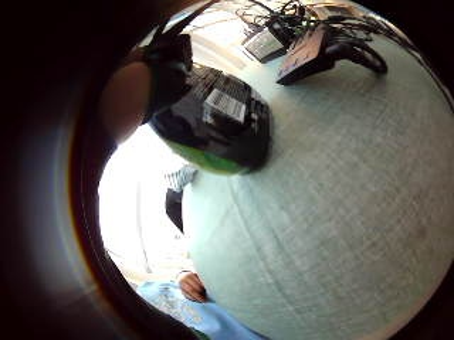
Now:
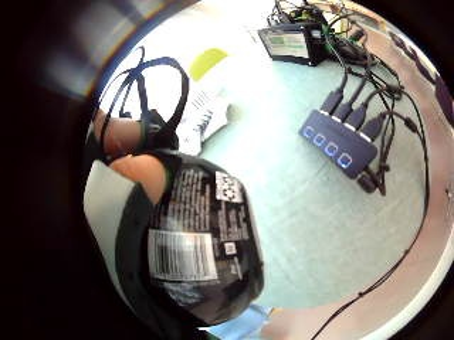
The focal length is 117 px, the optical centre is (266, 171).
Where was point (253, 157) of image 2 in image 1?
hidden
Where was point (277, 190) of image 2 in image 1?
hidden
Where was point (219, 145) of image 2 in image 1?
hidden
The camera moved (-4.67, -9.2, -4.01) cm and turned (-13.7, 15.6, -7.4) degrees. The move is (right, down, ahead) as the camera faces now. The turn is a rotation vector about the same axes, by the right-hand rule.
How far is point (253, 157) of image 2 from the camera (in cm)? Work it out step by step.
Same point in image 1: hidden, so can't triangulate
Depth ~ 17.8 cm
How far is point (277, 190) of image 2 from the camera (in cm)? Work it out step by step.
Same point in image 1: hidden, so can't triangulate
Depth ~ 15.5 cm
